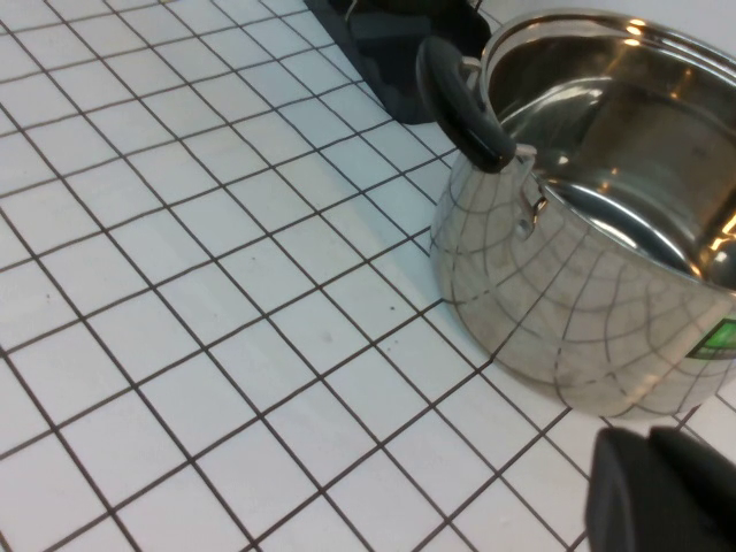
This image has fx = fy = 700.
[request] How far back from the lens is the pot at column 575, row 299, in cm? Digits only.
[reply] 34.7
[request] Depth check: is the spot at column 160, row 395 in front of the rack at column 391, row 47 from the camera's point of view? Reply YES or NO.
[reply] YES
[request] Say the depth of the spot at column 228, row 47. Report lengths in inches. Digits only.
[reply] 21.5
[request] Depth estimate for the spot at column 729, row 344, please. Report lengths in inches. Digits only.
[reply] 13.7
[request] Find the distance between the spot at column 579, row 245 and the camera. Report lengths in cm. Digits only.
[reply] 32.3
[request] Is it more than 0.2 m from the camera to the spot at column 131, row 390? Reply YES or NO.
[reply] YES
